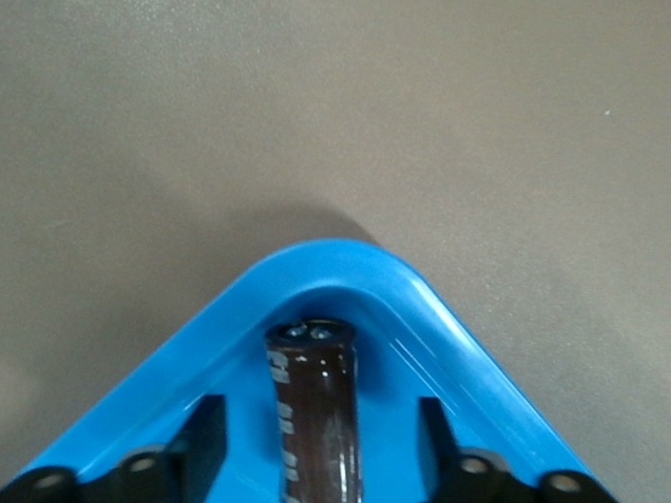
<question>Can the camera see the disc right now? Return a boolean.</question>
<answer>False</answer>
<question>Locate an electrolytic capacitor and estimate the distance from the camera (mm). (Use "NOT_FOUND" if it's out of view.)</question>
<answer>x=317, y=428, 140mm</answer>
